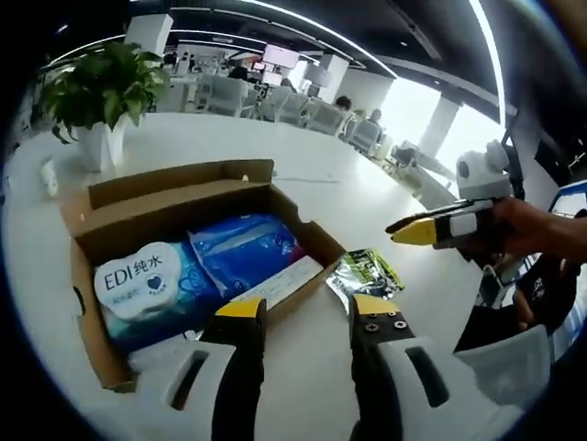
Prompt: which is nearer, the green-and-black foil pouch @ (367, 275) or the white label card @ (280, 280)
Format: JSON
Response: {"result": "white label card"}

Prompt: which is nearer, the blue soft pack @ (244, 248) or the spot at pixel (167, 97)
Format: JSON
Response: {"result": "blue soft pack @ (244, 248)"}

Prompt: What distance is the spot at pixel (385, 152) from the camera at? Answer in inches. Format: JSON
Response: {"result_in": 165}

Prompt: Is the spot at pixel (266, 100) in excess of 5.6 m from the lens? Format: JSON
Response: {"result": false}

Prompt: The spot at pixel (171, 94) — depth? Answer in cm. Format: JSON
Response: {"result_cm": 200}

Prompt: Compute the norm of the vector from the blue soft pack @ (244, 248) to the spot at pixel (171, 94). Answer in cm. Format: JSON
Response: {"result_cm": 316}

